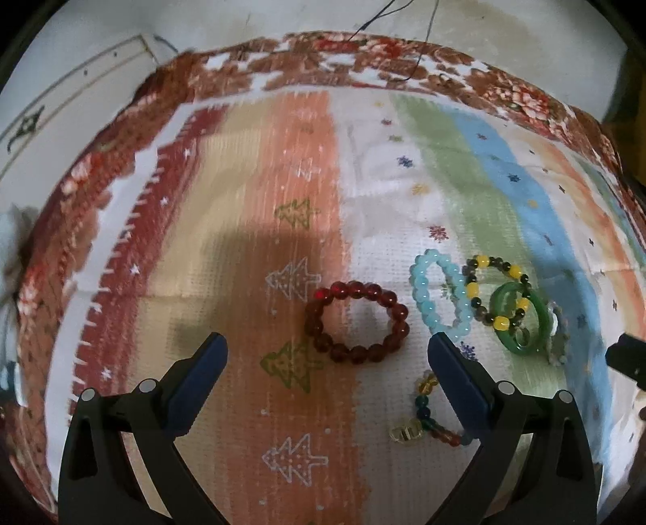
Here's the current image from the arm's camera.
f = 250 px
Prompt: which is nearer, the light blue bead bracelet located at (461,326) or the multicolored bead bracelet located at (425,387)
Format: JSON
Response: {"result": "multicolored bead bracelet"}

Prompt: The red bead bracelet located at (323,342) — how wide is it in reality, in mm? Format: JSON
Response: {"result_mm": 75}

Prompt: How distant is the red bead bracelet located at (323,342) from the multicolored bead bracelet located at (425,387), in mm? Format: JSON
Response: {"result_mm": 82}

